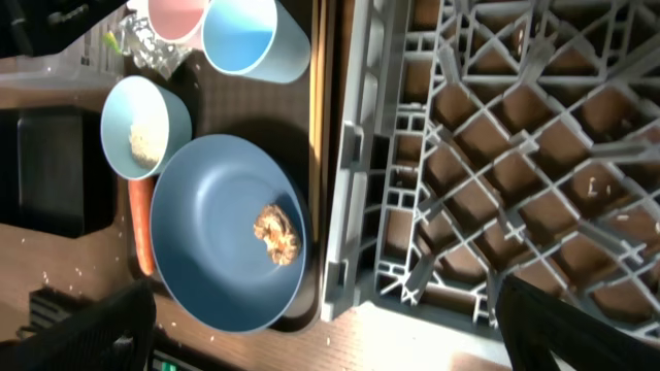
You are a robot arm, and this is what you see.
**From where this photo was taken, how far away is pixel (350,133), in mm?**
Pixel (350,133) sits about 229mm away.

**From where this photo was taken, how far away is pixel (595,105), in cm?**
Around 24.0cm.

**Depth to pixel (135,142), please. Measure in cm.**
42.5cm or so.

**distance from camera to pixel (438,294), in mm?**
Close to 293mm.

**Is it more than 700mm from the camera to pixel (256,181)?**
no

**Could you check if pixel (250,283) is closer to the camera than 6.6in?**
no

